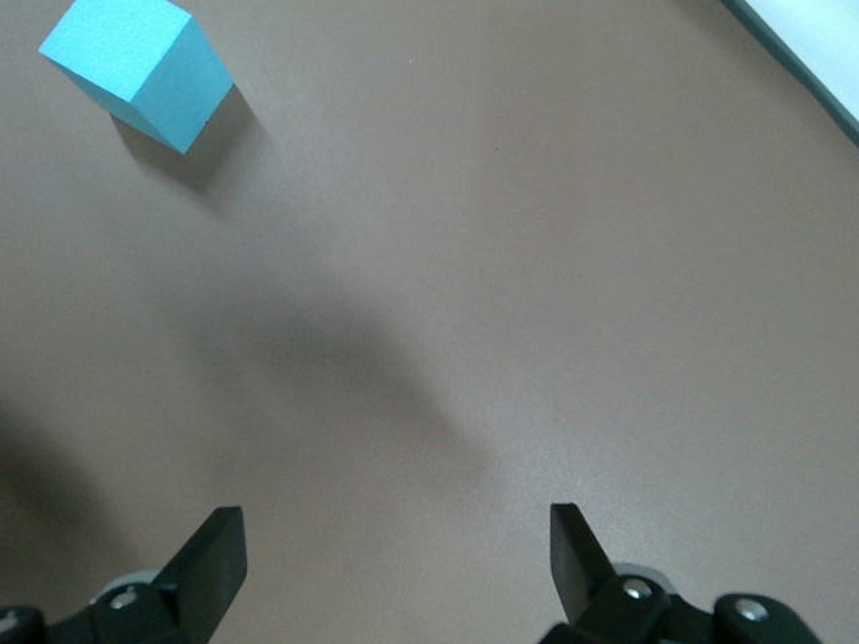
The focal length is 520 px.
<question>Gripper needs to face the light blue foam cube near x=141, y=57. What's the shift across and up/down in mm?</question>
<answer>Left by 141mm, up by 187mm</answer>
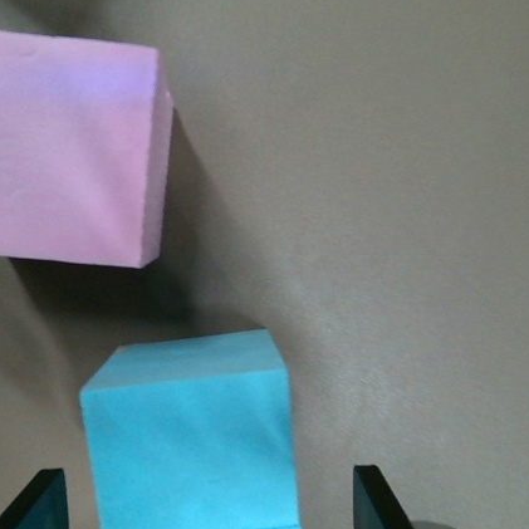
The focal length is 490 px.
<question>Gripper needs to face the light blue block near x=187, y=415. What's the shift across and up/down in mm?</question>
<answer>Left by 6mm, up by 27mm</answer>
